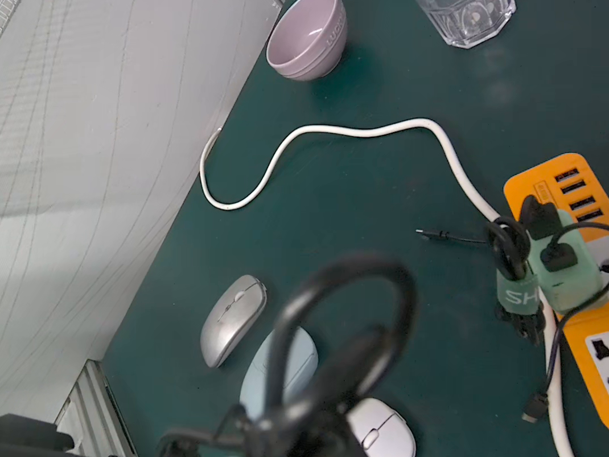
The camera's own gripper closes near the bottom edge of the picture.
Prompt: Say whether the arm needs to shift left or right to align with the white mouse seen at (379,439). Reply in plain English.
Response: To reach the white mouse seen at (379,439), the hand has to go right.

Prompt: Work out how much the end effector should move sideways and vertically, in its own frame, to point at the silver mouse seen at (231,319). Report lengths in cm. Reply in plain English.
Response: The alignment correction needed for the silver mouse seen at (231,319) in the gripper's frame is 3.2 cm left and 18.9 cm down.

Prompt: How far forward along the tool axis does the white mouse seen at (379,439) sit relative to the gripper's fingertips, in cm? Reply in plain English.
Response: The forward offset of the white mouse seen at (379,439) from the gripper's fingertips along the gripper's pointing direction is 13.1 cm.

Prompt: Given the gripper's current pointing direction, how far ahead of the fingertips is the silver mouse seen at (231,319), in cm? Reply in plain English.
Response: Ignoring sideways offset, the silver mouse seen at (231,319) is ahead of the fingertips along the approach axis by 29.2 cm.

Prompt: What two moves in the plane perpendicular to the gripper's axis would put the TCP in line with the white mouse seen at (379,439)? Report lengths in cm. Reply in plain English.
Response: To center the white mouse seen at (379,439) on the tool axis, the gripper moves 8.9 cm right and 16.6 cm down.

